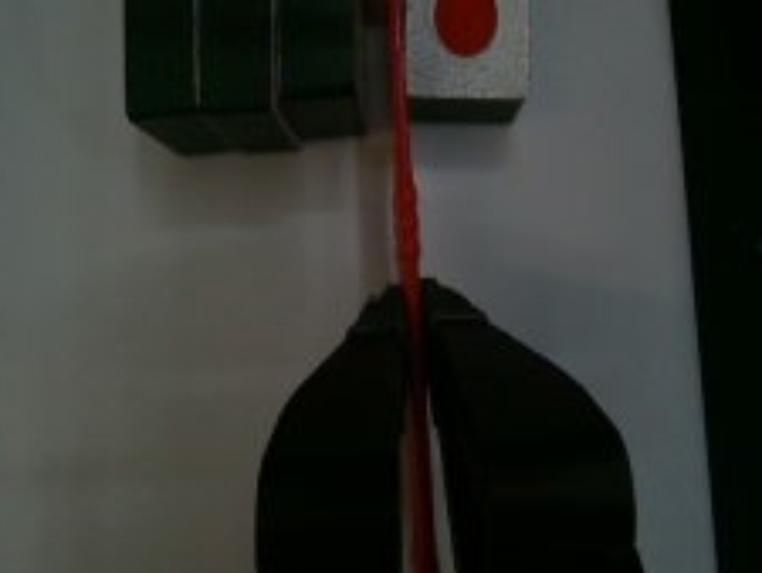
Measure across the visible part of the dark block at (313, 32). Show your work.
Real size ≈ 1.9 cm
Edge pixels: (282, 34), (357, 30)
Apparent size = √((357 − 282)² + (34 − 30)²) = 75 px
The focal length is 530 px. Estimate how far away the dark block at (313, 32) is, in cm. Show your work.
Distance from the camera = focal length × real size ÷ apparent size = 530 × 1.9 ÷ 75 = 13.4 cm
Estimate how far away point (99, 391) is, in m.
0.174
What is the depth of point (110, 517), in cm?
17.1
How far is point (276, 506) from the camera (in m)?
0.071
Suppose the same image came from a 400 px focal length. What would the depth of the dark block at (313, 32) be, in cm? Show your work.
Distance from the camera = focal length × real size ÷ apparent size = 400 × 1.9 ÷ 75 = 10.1 cm
